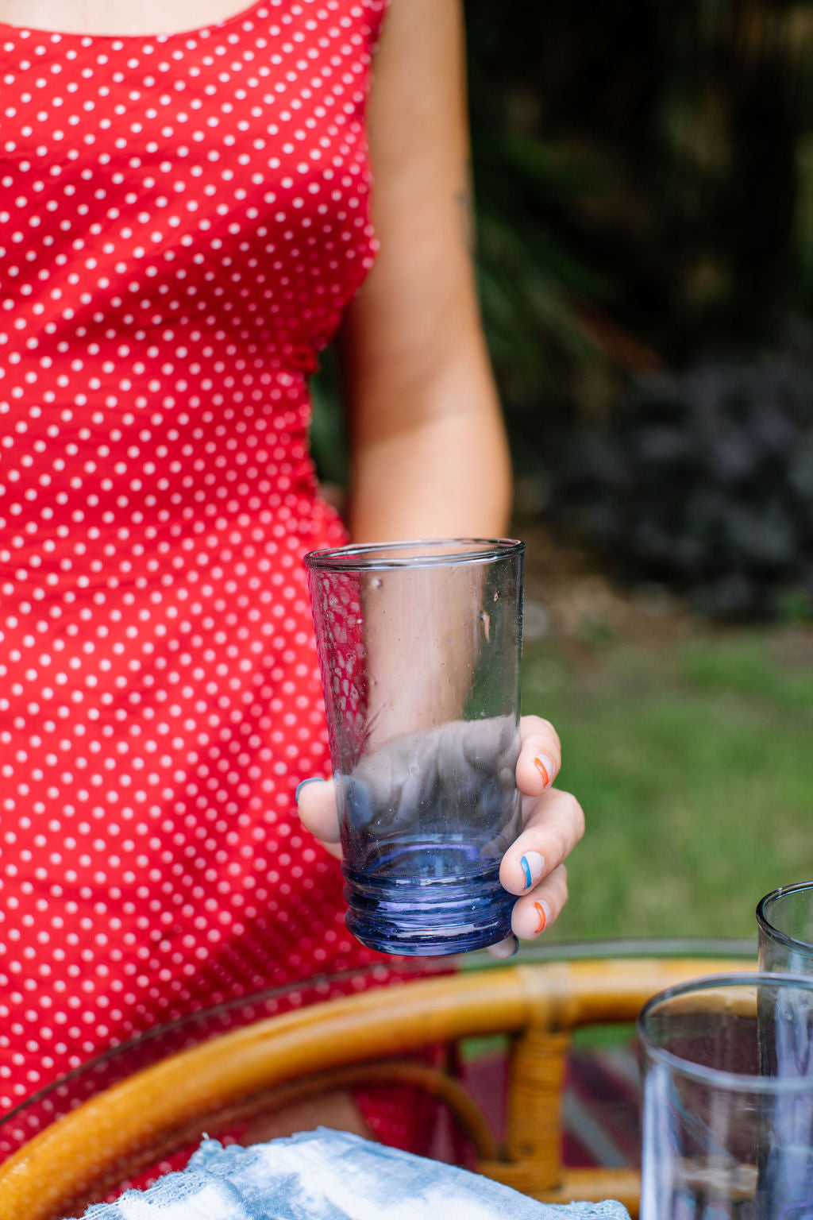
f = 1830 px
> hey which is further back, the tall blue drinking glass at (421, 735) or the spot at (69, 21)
the spot at (69, 21)
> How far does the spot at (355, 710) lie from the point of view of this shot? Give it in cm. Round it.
64 centimeters
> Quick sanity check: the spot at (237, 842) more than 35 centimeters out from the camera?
yep
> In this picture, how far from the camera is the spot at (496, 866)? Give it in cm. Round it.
64 centimeters
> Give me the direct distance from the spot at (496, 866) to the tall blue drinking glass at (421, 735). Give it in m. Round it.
0.06 meters
